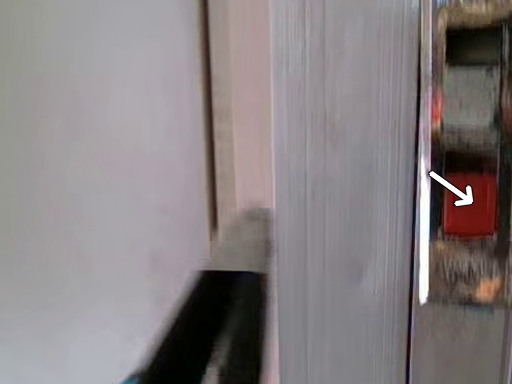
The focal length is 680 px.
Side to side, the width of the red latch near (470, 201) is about 1.1 centimetres.
